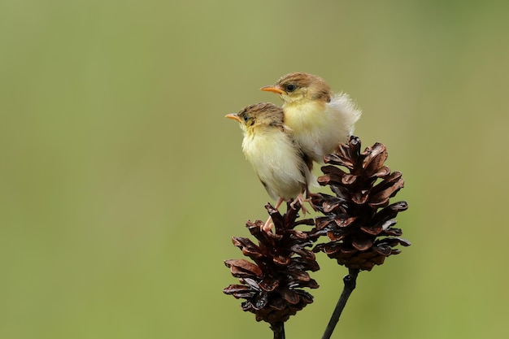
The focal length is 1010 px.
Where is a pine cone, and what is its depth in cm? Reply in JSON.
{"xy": [358, 207], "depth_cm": 41.4}
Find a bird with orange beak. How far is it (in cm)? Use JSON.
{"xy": [315, 113], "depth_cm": 45.0}
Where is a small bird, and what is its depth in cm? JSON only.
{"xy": [274, 153], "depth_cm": 45.4}
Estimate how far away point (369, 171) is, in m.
0.414
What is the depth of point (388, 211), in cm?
41.9
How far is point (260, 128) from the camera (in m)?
0.461
